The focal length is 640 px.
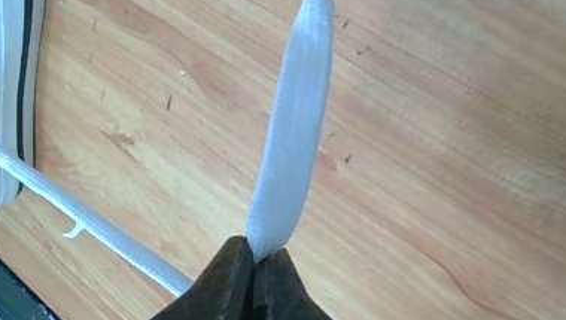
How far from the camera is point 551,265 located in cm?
16.3

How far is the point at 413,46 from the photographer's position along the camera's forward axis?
16.2 cm

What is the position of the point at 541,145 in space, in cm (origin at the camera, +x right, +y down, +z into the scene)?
(6.1, -0.3, 15.1)

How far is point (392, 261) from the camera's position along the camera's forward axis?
201mm

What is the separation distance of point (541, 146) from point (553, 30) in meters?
0.028

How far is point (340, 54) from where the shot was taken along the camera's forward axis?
0.582ft

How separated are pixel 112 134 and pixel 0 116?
58mm

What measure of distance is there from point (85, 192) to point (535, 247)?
22.6 centimetres

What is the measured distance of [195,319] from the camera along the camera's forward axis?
9.6 cm

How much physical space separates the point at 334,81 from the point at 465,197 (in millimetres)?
49

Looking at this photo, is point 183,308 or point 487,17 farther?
point 487,17

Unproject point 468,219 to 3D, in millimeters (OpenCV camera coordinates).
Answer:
(51, 16, 174)

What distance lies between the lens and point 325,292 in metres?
0.230

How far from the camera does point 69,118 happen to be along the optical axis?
0.295 m

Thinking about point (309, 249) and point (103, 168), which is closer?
point (309, 249)

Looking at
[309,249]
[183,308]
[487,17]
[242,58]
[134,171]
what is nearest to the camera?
[183,308]

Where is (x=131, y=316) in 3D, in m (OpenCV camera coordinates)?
(-0.083, 0.087, 0.351)

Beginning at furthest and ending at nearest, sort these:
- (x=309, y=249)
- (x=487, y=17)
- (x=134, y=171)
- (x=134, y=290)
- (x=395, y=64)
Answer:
(x=134, y=290)
(x=134, y=171)
(x=309, y=249)
(x=395, y=64)
(x=487, y=17)

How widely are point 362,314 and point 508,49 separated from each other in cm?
11.3

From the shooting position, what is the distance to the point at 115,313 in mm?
365

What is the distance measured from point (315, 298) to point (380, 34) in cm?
10.8

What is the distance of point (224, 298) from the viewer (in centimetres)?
10.6

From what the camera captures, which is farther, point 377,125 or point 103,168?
point 103,168
